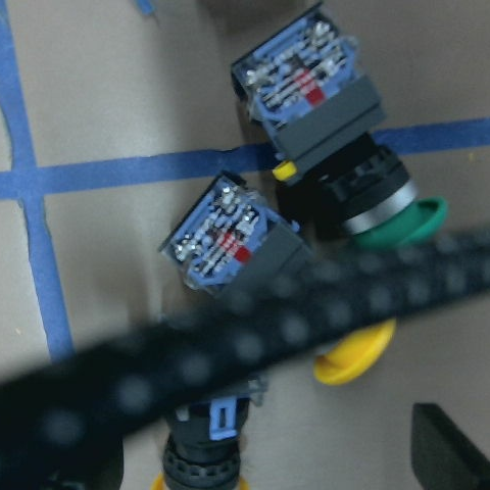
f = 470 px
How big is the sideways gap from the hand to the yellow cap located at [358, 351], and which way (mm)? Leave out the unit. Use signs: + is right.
30
